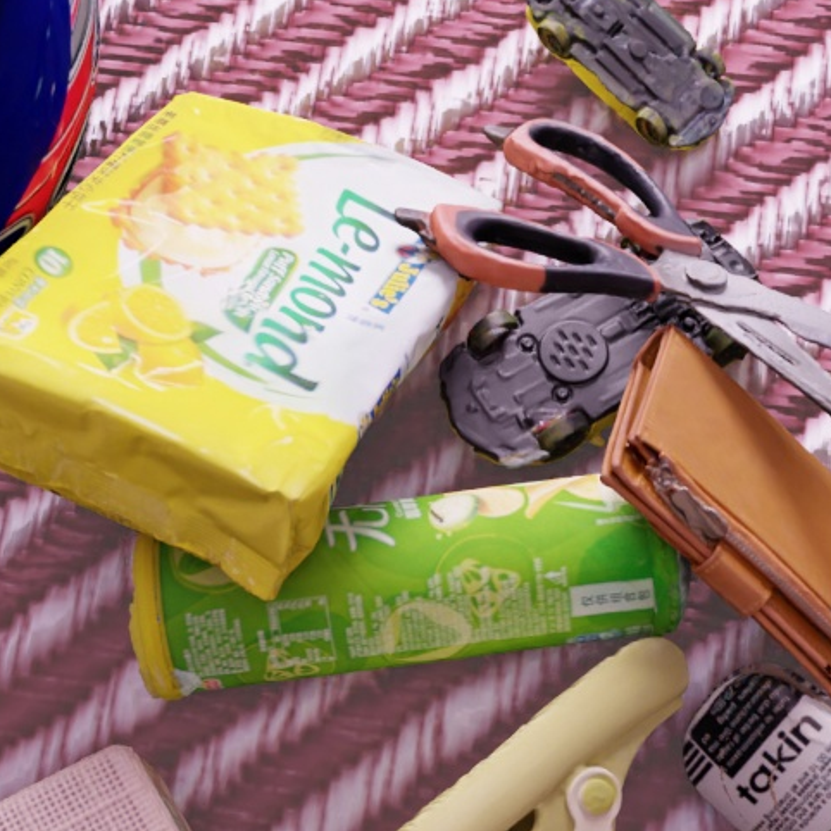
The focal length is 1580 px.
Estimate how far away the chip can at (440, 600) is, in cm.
64.0
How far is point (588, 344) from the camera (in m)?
0.657
